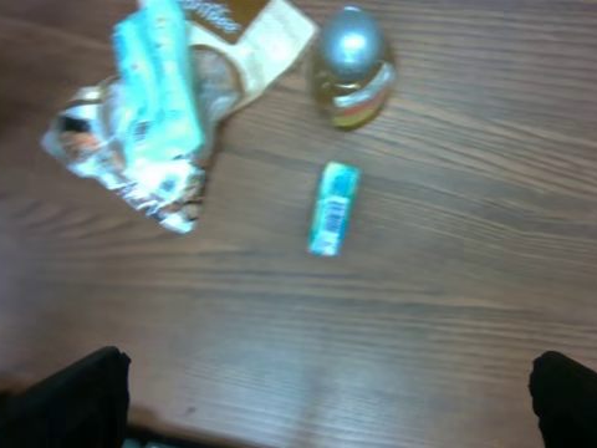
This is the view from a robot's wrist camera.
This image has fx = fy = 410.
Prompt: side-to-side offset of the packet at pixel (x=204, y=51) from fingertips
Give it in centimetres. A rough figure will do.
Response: 11 to the left

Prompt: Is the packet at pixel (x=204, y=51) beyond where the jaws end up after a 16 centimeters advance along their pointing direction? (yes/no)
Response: Yes.

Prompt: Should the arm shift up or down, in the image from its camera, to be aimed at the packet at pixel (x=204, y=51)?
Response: up

